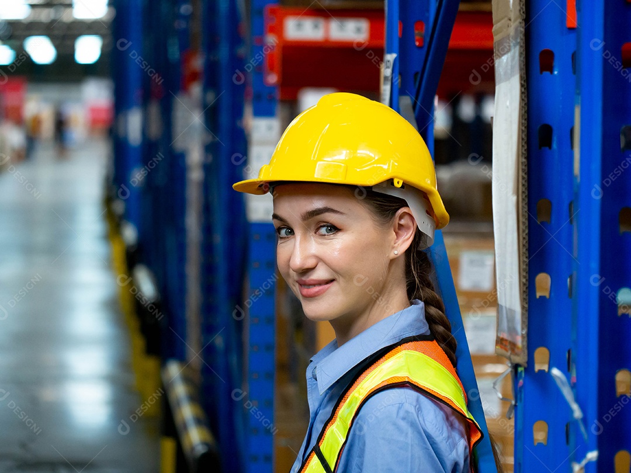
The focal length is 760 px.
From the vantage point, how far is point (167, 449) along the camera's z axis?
5.03 meters

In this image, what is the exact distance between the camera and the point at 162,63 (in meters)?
7.36

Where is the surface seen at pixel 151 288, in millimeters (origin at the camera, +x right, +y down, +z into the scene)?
(-1554, 490, 7184)

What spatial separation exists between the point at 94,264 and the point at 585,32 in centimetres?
1349

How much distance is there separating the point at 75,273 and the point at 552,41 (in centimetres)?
1261

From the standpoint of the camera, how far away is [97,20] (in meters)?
35.7

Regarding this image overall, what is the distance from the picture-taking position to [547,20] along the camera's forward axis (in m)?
1.37

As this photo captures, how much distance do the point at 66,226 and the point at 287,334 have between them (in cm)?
1203

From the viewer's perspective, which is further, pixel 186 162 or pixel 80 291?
pixel 80 291

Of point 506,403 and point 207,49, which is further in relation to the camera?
point 207,49

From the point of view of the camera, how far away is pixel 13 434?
6191mm

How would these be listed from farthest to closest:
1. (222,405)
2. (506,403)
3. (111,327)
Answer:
(111,327) → (222,405) → (506,403)

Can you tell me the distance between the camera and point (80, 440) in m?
6.07

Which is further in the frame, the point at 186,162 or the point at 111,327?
the point at 111,327

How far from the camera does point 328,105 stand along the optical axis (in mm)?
1693

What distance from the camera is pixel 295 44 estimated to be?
3559mm

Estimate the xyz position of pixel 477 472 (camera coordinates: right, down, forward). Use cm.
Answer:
(33, 48, 155)

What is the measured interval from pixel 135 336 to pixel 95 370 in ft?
1.78

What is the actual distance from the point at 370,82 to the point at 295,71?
698mm

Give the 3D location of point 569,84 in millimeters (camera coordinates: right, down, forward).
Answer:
(447, -267, 1335)

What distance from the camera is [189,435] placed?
4219mm

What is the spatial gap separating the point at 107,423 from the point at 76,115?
165 ft

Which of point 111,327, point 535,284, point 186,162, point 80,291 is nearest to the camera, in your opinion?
point 535,284
